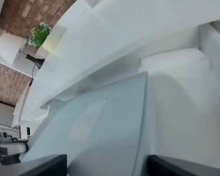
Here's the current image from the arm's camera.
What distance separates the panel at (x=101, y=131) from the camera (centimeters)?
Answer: 9.6
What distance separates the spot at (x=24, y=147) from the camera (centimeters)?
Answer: 16.4
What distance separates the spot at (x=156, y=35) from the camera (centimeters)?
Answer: 14.1
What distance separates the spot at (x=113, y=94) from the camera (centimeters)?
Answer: 13.5
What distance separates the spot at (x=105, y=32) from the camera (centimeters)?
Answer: 23.9
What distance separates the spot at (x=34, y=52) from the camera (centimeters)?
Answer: 80.8
